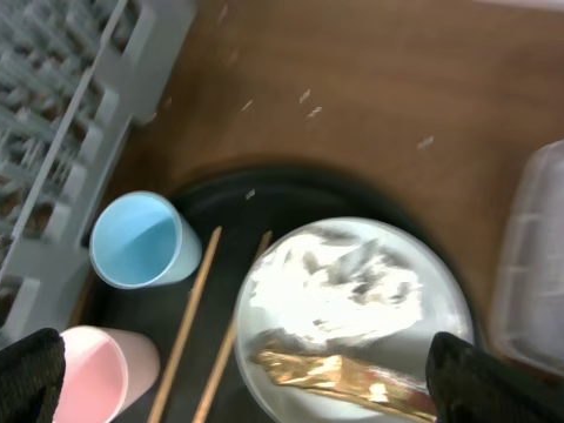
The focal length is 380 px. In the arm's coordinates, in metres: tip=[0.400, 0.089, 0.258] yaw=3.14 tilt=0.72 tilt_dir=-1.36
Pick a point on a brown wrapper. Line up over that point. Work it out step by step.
Brown wrapper: at (336, 376)
Where the gripper would land: (298, 327)
Offset right in the image ≈ 0.030 m
Offset up in the image ≈ -0.037 m
Image right, in the arm's axes = (cos(yaw), sin(yaw)) = (cos(3.14), sin(3.14)) = (-1.000, 0.002)
Image up, in the arm's axes = (-sin(yaw), cos(yaw)) = (-0.002, -1.000)
Move = offset right × image right + offset up × image up = 0.030 × (-1.000, 0.002) + (-0.037) × (-0.002, -1.000) = (-0.030, 0.037) m
Goal = tip + move = (0.400, 0.089) + (-0.030, 0.037) = (0.370, 0.126) m
Length of the move = √((-0.030)² + 0.037²) = 0.048 m
Lined up before moving (within 0.02 m)? 0.048 ≥ 0.02, so no
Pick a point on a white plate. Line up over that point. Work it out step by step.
White plate: at (396, 353)
Where the gripper would land: (298, 327)
Offset right in the image ≈ 0.081 m
Offset up in the image ≈ -0.020 m
Image right, in the arm's axes = (cos(yaw), sin(yaw)) = (cos(3.14), sin(3.14)) = (-1.000, 0.002)
Image up, in the arm's axes = (-sin(yaw), cos(yaw)) = (-0.002, -1.000)
Move = offset right × image right + offset up × image up = 0.081 × (-1.000, 0.002) + (-0.020) × (-0.002, -1.000) = (-0.081, 0.020) m
Goal = tip + move = (0.400, 0.089) + (-0.081, 0.020) = (0.319, 0.109) m
Length of the move = √((-0.081)² + 0.020²) = 0.083 m
Lined up before moving (within 0.02 m)? 0.083 ≥ 0.02, so no
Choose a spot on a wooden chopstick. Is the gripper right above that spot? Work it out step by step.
Wooden chopstick: at (159, 404)
Where the gripper would land: (298, 327)
Offset right in the image ≈ -0.129 m
Offset up in the image ≈ -0.069 m
Image right, in the arm's axes = (cos(yaw), sin(yaw)) = (cos(3.14), sin(3.14)) = (-1.000, 0.002)
Image up, in the arm's axes = (-sin(yaw), cos(yaw)) = (-0.002, -1.000)
Move = offset right × image right + offset up × image up = -0.129 × (-1.000, 0.002) + (-0.069) × (-0.002, -1.000) = (0.129, 0.069) m
Goal = tip + move = (0.400, 0.089) + (0.129, 0.069) = (0.529, 0.158) m
Length of the move = √(0.129² + 0.069²) = 0.146 m
Lined up (within 0.02 m)? 0.146 ≥ 0.02, so no
